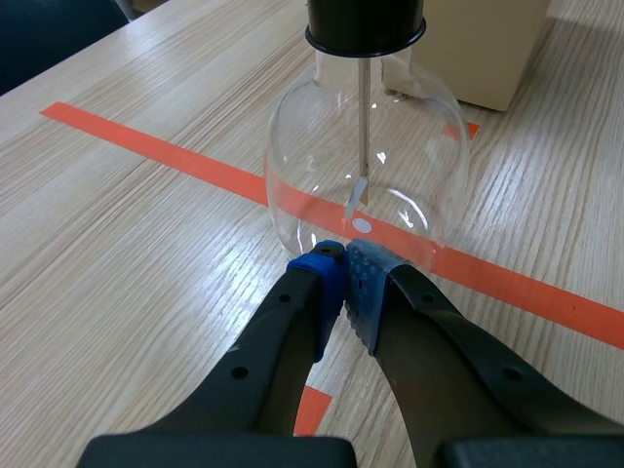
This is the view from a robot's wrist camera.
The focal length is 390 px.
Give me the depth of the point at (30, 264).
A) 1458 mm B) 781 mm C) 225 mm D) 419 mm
C
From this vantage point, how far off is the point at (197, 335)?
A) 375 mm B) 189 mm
B
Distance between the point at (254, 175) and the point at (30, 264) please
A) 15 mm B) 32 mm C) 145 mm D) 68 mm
C
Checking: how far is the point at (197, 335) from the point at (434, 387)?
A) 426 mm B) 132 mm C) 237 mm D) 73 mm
B
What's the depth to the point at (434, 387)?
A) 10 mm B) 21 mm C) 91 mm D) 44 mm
C
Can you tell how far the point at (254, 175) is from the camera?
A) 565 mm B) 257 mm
B
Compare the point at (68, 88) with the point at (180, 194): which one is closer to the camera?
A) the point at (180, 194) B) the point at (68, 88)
A
